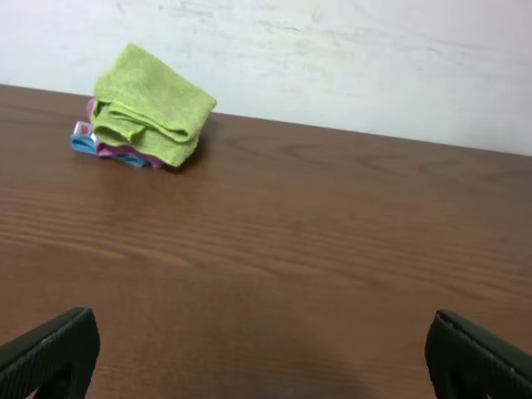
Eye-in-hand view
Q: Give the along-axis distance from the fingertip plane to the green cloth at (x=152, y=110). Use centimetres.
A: approximately 33.8 centimetres
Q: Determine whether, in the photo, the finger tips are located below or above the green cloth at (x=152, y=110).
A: below
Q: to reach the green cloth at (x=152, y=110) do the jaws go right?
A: no
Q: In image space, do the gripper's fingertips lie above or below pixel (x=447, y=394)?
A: above
